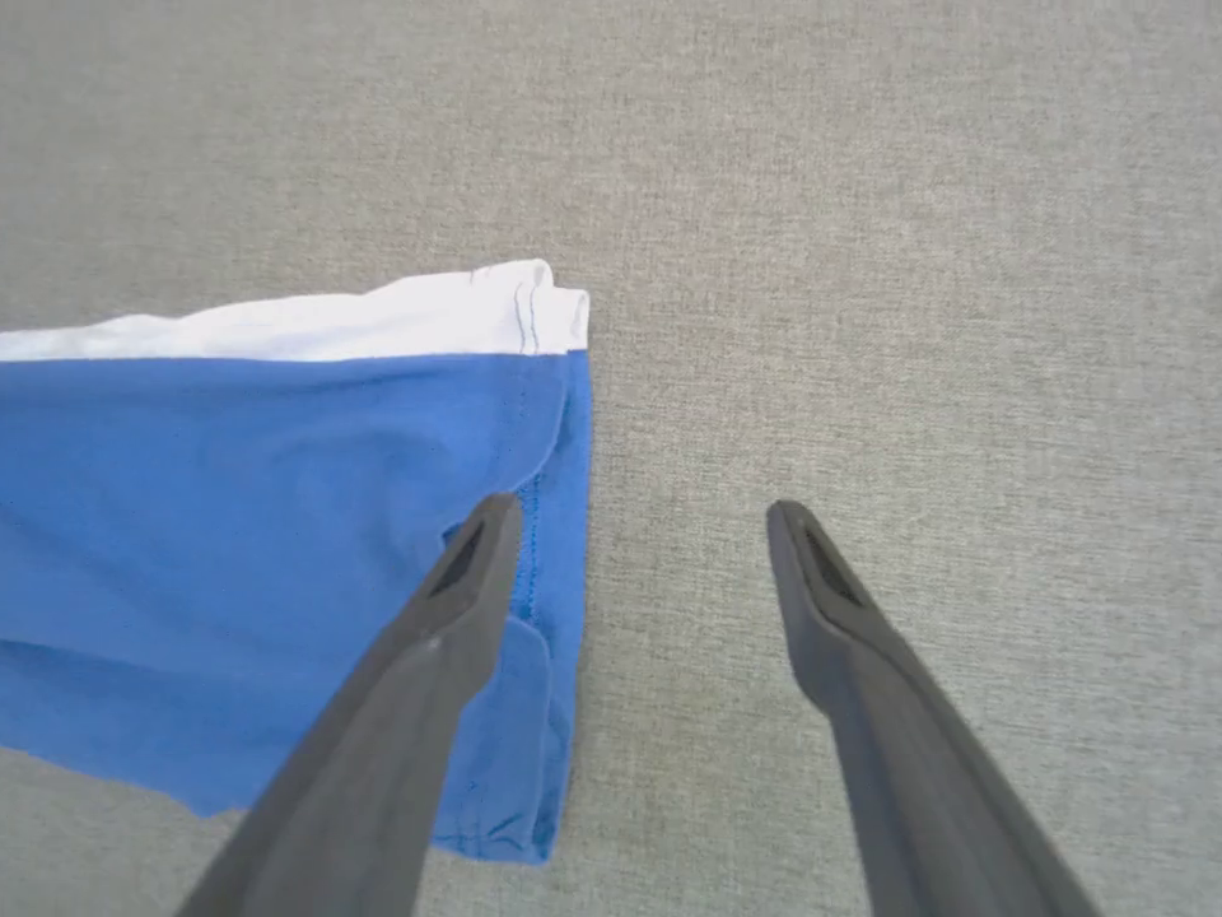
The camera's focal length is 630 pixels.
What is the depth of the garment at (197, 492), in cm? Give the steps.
Actual size ≈ 14.4 cm
Endpoints: (197, 313), (197, 810)
Apparent size = 810 - 313 = 497 px
Depth = focal length * actual size / apparent size = 630 * 14.4 / 497 = 18.3 cm
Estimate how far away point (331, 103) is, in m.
0.218
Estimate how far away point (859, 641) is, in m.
0.077
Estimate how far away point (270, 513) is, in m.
0.177
